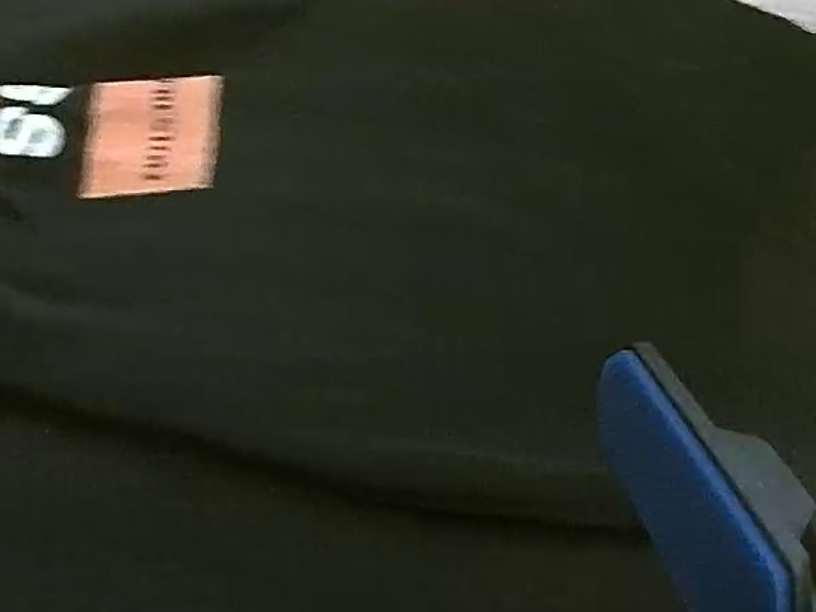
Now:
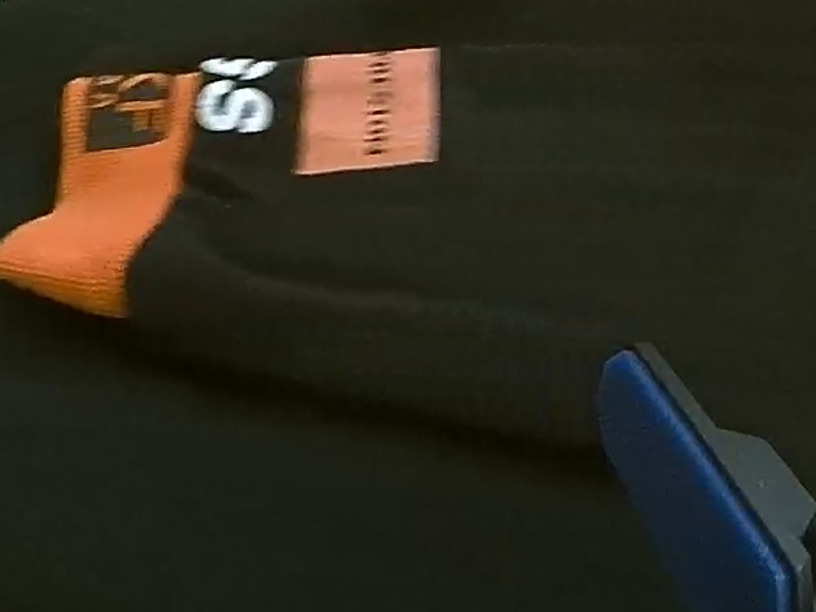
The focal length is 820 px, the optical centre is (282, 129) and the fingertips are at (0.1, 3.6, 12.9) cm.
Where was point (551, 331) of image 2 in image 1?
[302, 356]
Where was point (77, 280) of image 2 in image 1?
out of view
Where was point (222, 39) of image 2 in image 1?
[18, 64]
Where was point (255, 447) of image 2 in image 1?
[26, 459]
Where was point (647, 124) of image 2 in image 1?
[417, 153]
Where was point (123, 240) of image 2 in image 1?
out of view
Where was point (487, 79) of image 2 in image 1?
[266, 106]
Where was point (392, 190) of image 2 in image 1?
[163, 216]
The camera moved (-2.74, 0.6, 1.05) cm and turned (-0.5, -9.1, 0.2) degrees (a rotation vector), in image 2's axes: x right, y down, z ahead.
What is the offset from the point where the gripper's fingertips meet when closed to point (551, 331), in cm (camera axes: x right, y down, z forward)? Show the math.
Same point in image 1: (302, 356)
Lens distortion: too large to triangulate
Depth by eye ~ 17.8 cm
Right of the camera ~ 6.2 cm
Down from the camera ~ 4.7 cm
From the fingertips = (right, down, depth) - fingertips = (6.2, 4.7, 17.8) - (0.1, 3.6, 12.9) = (6.1, 1.1, 4.9) cm
Between the fingers? no
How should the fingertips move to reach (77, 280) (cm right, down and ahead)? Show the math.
Same point in image 1: out of view, so can't triangulate
Depth by eye ~ 22.2 cm
Right of the camera ~ -5.7 cm
Down from the camera ~ 4.2 cm
From the fingertips = (right, down, depth) - fingertips = (-5.7, 4.2, 22.2) - (0.1, 3.6, 12.9) = (-5.8, 0.6, 9.3) cm
Between the fingers? no
